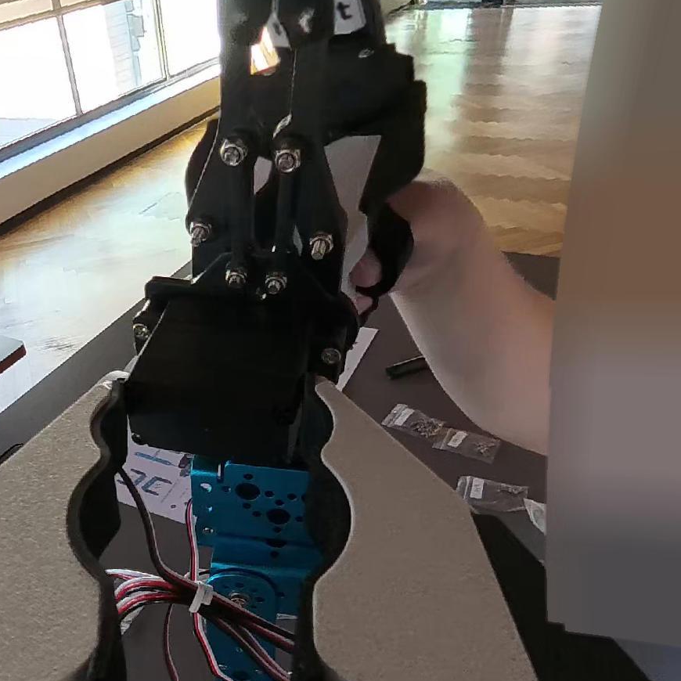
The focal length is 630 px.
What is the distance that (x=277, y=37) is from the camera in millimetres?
140

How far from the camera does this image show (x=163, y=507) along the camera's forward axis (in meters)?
0.603

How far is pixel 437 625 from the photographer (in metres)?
0.075

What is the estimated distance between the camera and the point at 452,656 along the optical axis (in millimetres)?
71

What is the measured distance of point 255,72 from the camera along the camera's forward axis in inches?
5.54

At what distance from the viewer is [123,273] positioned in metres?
3.437

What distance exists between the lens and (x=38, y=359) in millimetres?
2688

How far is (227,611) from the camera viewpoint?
7.06 inches
